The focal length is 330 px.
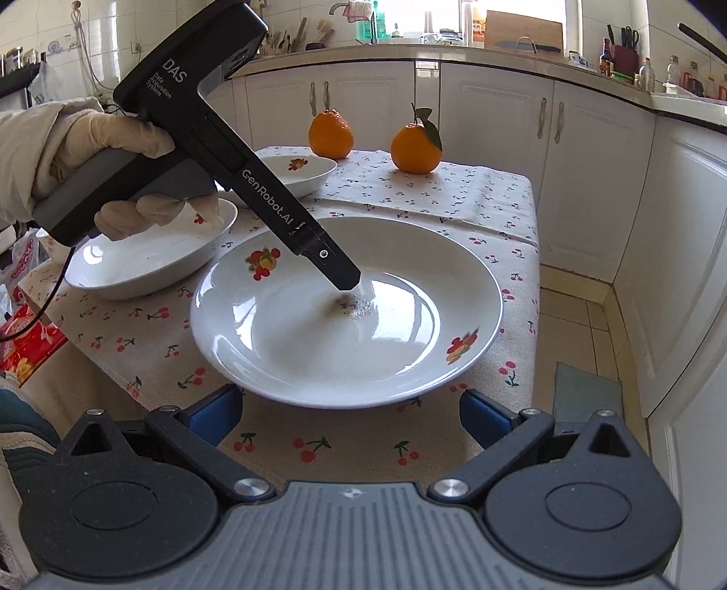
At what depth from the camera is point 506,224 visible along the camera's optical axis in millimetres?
343

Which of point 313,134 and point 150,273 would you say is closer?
point 150,273

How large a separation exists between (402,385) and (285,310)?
97 millimetres

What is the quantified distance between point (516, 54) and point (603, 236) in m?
0.680

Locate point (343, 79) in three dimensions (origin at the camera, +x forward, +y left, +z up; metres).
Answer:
(1.028, 0.032, 0.850)

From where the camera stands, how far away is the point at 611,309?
0.963 m

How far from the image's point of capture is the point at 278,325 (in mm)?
210

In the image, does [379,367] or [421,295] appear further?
[421,295]

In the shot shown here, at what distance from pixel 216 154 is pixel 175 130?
0.027m

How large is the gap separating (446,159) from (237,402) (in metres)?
1.159

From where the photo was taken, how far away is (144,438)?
0.246 feet

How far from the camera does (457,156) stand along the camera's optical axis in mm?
1042

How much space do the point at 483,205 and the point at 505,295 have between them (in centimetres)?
20.2

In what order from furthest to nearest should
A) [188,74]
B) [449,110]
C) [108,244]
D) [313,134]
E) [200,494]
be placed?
[449,110] > [313,134] > [108,244] > [188,74] > [200,494]

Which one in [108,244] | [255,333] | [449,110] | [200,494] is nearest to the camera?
[200,494]

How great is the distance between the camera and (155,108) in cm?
12.6

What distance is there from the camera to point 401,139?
0.460 metres

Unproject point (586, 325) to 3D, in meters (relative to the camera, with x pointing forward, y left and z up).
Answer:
(0.989, -0.826, -0.046)

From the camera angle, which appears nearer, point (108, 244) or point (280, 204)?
point (280, 204)

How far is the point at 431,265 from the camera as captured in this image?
23.3cm

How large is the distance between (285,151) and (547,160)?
33.04 inches

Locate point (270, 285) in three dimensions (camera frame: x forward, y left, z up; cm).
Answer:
(23.7, 5.8, 1.9)

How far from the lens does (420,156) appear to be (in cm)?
46.0
